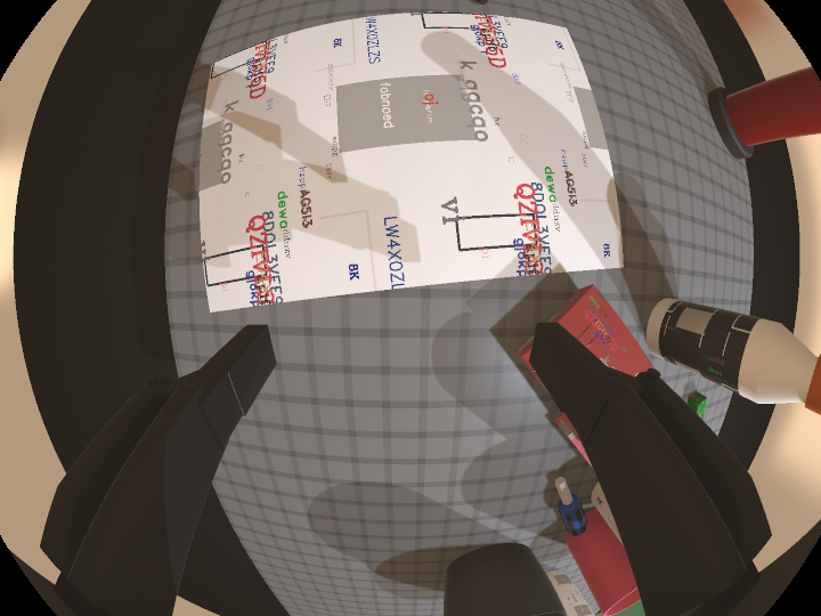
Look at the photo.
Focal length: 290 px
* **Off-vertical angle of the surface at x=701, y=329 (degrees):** 0
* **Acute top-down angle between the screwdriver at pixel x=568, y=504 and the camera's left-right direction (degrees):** 60
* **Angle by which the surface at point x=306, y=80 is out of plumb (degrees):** 90
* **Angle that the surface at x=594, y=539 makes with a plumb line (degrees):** 0
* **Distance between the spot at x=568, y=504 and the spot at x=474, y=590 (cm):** 11.1
